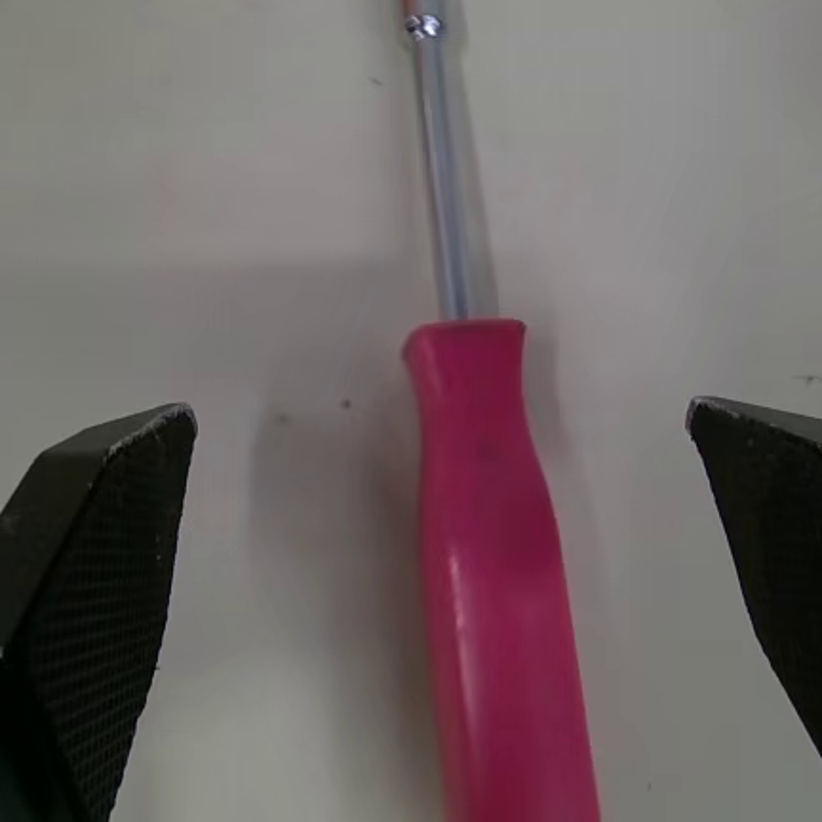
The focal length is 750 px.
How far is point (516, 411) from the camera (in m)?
0.115
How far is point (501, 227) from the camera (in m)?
0.134
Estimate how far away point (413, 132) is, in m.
0.137
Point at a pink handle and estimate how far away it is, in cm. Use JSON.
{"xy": [505, 670], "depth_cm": 10.2}
